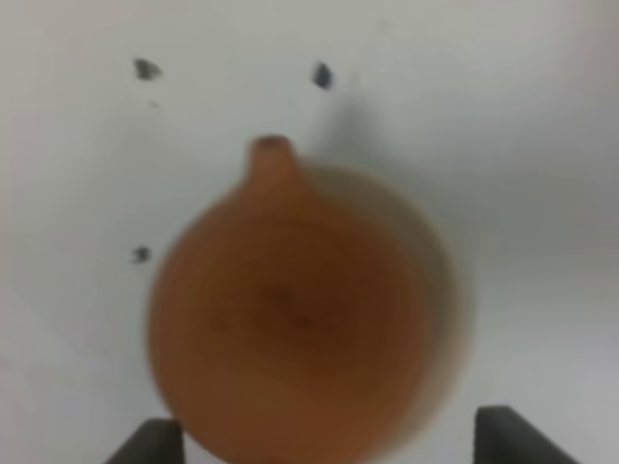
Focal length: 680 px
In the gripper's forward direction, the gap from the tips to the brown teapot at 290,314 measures 6 centimeters.
